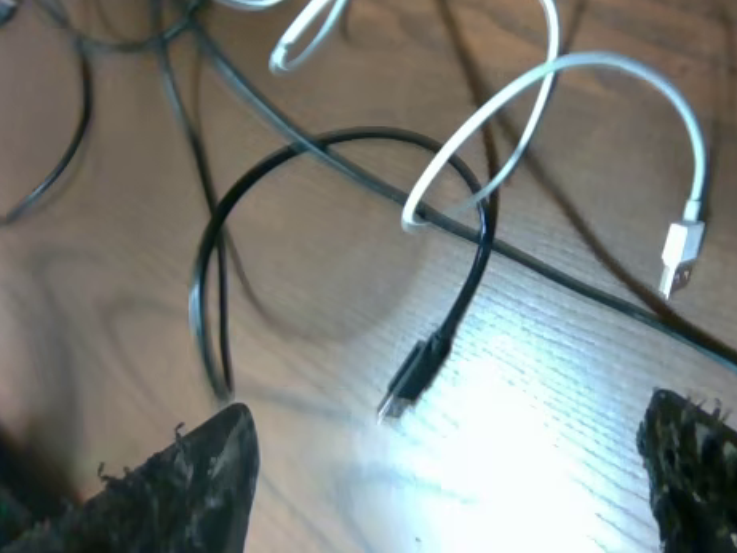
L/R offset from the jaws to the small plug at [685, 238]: right 87mm
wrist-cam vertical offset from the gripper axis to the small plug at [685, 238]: up 3mm
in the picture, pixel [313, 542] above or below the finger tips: below
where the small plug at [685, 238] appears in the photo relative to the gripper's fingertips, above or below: above
